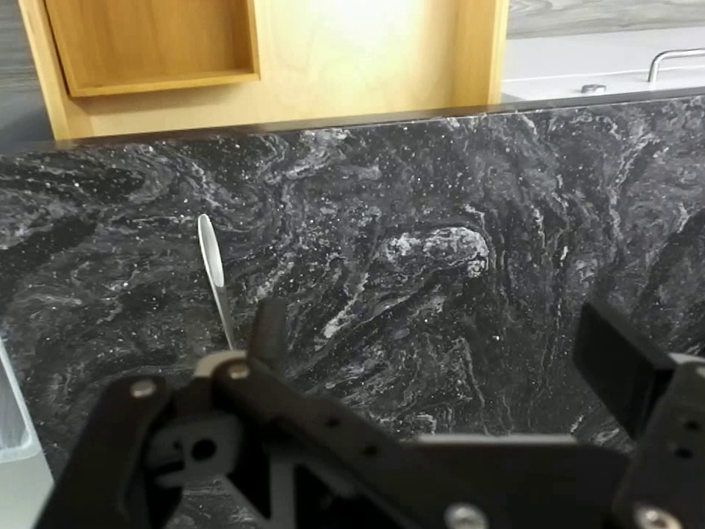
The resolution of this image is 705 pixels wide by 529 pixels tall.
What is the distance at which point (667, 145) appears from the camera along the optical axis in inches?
18.45

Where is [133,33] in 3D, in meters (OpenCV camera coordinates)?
(-0.188, -0.198, 0.456)

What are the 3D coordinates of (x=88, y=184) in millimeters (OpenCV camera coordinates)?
(-183, -55, 366)

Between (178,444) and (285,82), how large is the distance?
1.502ft

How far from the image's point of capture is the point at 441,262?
18.23 inches

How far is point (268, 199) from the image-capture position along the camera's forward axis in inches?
15.83

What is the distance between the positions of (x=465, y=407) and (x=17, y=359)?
401 mm

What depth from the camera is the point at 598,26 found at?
50.22 inches

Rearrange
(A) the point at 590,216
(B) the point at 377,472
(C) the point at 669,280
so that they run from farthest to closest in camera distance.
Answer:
(C) the point at 669,280 → (A) the point at 590,216 → (B) the point at 377,472

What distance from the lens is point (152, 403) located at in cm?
10.1

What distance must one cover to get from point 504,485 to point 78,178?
361 mm

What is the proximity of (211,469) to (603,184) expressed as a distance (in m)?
0.45

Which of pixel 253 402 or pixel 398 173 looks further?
pixel 398 173

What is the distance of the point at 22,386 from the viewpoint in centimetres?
41.7

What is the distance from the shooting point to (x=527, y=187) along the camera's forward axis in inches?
17.82

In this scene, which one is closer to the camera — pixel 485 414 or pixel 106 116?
pixel 106 116

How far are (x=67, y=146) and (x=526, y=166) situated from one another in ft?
1.13

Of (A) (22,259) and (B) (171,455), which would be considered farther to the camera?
(A) (22,259)

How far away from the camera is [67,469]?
84 millimetres

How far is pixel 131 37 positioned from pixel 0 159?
0.565 ft

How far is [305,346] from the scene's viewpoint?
18.29 inches

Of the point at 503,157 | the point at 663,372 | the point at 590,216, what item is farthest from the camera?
the point at 590,216

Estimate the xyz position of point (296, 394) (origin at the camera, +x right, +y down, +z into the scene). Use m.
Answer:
(-0.011, 0.025, 0.101)
